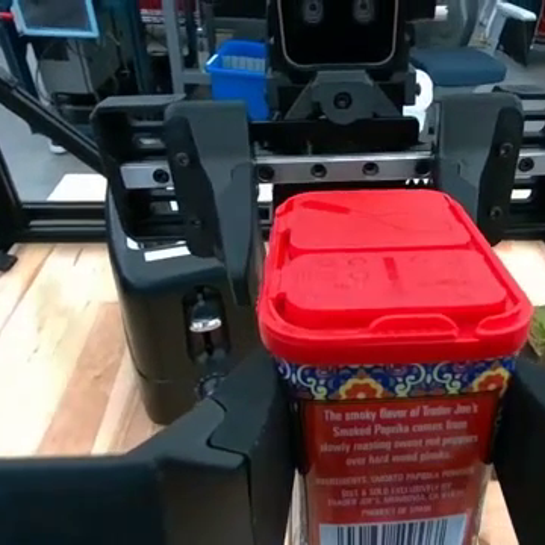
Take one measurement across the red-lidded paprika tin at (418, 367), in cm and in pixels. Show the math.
Real size ≈ 3.8 cm
Edge pixels: (279, 367), (512, 367)
Size in the image = 512 - 279 = 233 px
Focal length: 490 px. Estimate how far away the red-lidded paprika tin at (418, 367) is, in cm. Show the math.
Depth = focal length · real size / size in the image = 490 · 3.8 / 233 = 8.0 cm
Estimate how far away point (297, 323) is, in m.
0.08
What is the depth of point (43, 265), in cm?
59.7
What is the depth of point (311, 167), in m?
0.18
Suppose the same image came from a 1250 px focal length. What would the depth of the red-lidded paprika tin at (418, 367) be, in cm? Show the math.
Depth = focal length · real size / size in the image = 1250 · 3.8 / 233 = 20.4 cm
